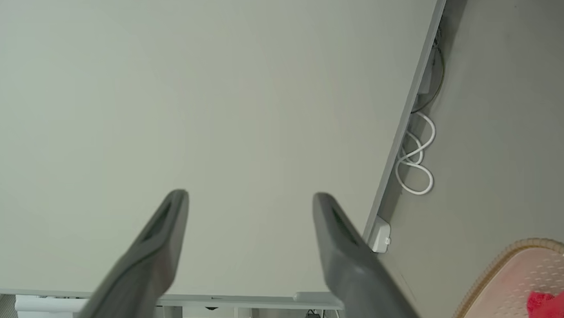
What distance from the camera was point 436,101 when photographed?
2.574 feet

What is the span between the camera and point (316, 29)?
66.8cm

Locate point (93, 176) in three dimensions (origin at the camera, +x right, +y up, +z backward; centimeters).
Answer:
(-45.7, -4.0, -72.3)

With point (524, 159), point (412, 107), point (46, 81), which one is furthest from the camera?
point (412, 107)

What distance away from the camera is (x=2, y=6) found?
1.804 feet

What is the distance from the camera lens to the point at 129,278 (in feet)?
0.217

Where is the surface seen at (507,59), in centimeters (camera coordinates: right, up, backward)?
(40.2, 17.6, -60.3)

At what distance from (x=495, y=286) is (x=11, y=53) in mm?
915

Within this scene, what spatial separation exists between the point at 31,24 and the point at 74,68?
4.05 inches

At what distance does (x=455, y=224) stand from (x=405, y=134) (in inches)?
11.27

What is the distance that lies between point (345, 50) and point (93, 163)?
24.60 inches

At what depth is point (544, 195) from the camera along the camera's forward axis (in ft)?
1.670

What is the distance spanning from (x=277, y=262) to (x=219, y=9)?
0.680m

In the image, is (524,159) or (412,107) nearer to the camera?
(524,159)

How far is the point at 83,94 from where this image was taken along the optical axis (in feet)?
2.102

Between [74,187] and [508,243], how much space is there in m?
0.921

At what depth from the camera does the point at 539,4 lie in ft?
1.731

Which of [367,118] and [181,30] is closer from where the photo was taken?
[181,30]

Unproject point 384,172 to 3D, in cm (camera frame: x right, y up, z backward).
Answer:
(26.4, -3.7, -84.3)

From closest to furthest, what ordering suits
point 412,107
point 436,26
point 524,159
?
1. point 524,159
2. point 436,26
3. point 412,107

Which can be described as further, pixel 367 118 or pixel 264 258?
pixel 264 258

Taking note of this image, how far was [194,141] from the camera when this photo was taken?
2.379ft

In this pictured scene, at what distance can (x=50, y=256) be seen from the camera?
0.801 meters
